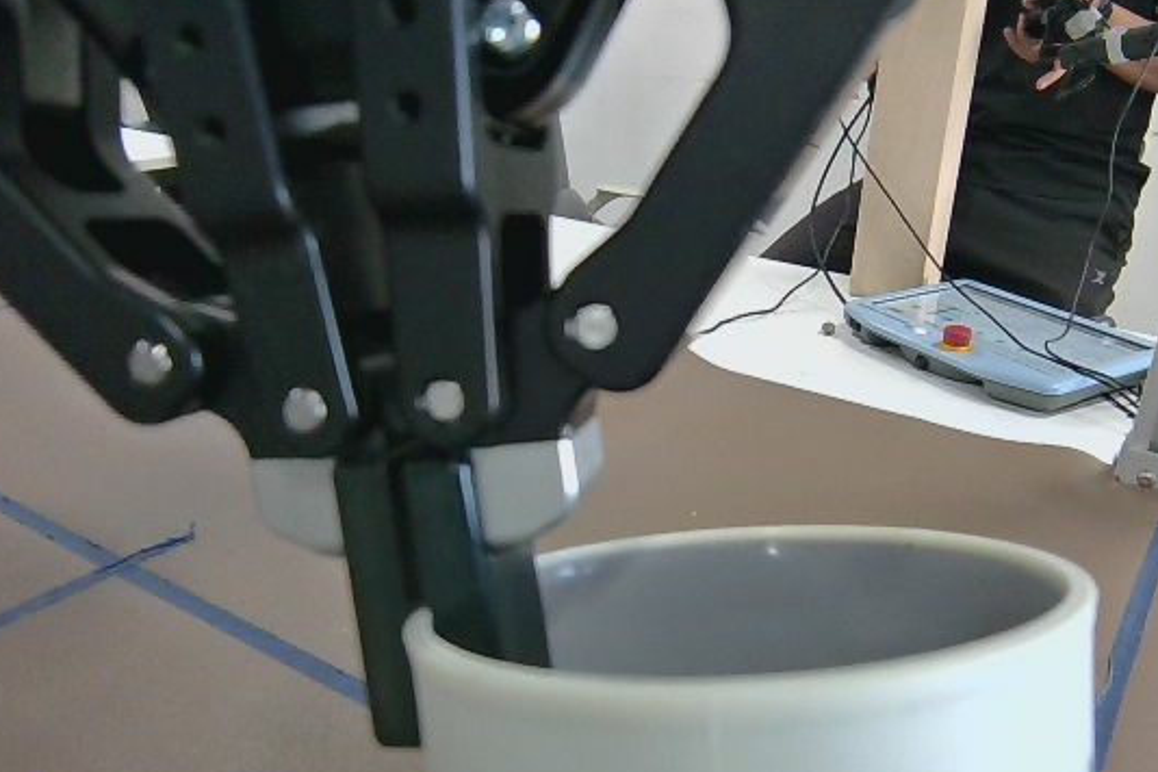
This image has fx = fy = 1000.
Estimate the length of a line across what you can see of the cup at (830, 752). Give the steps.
True size ≈ 7.4 cm
Endpoints: (423, 752), (1089, 752)
Apparent size = 1089 - 423 = 666 px
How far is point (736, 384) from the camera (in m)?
0.704
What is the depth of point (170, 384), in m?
0.123
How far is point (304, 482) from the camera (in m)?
0.127
